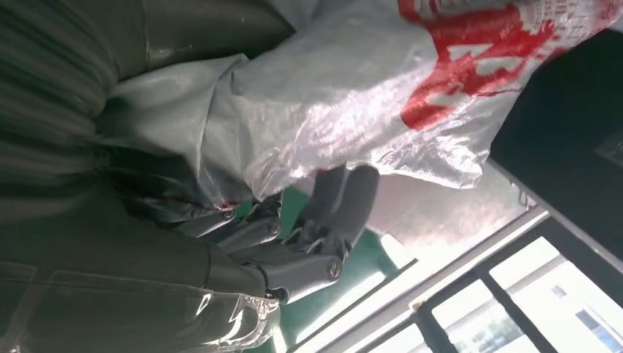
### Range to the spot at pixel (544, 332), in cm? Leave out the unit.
241.5

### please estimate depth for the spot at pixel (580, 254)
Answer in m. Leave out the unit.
2.490

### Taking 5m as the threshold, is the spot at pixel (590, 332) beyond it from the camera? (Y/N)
N

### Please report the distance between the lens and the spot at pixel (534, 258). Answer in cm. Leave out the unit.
270.1

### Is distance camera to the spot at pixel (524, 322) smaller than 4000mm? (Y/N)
Y

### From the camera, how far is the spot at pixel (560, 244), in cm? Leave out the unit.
259.5

